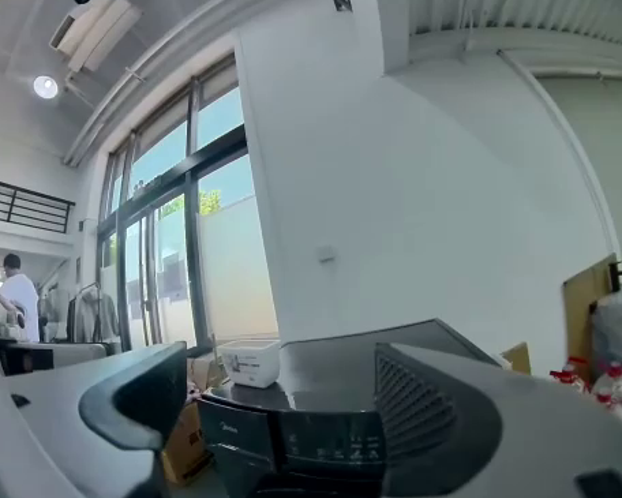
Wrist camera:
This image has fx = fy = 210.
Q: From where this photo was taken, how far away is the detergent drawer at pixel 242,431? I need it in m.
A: The depth is 0.308 meters.
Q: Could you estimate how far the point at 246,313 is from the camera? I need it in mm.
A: It's about 1689 millimeters away.
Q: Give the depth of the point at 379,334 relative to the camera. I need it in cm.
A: Roughly 67.3 centimeters.
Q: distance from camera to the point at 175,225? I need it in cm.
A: It's roughly 211.6 centimeters from the lens.
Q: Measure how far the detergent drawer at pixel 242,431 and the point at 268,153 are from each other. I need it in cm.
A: Looks like 157.3 centimeters.
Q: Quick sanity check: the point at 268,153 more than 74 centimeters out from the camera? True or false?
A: True
